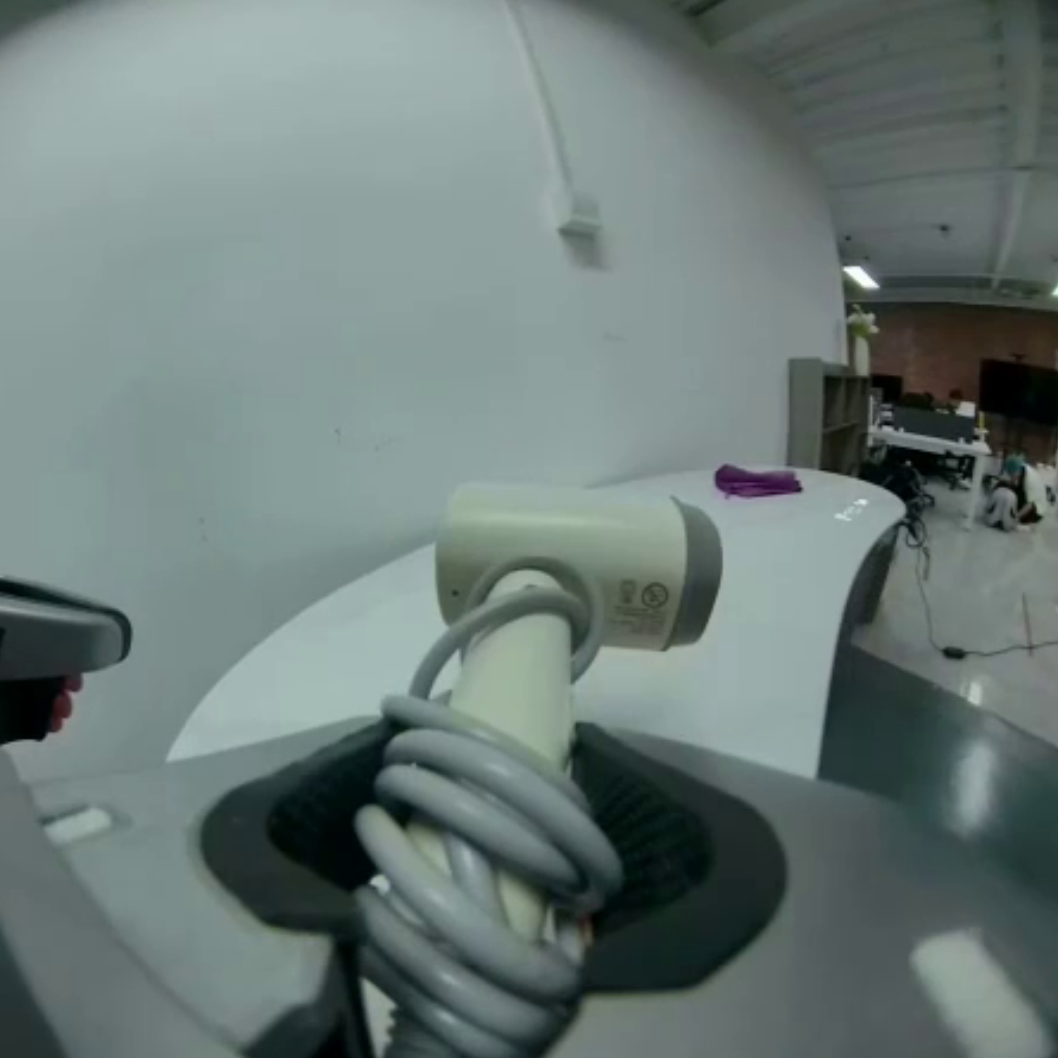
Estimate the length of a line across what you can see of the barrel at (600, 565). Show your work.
Real size ~ 9.8 cm
Edge pixels: (435, 548), (721, 578)
Size in pixels = sqrt((721 - 435)**2 + (578 - 548)**2) = 288 px
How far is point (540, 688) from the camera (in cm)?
7.4
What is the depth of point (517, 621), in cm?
9.1
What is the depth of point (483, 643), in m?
0.09
